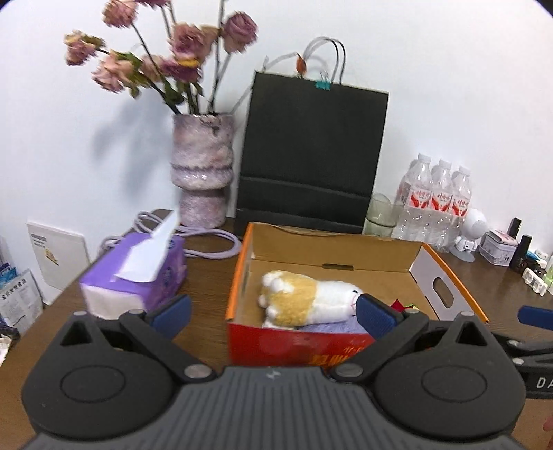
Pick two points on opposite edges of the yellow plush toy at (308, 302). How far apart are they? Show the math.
True span ~ 5.3 cm
Opposite edges: (308, 324), (310, 277)
Apparent span = sqrt((310 - 308)**2 + (324 - 277)**2) = 47 px
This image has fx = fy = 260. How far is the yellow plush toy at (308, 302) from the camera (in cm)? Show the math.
Distance = focal length * true span / apparent span = 260 * 5.3 / 47 = 29.3 cm
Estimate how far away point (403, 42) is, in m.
0.408
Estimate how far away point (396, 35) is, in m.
0.403
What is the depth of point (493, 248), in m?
0.532
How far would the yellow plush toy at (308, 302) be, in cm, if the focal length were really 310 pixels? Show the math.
Distance = focal length * true span / apparent span = 310 * 5.3 / 47 = 35.0 cm
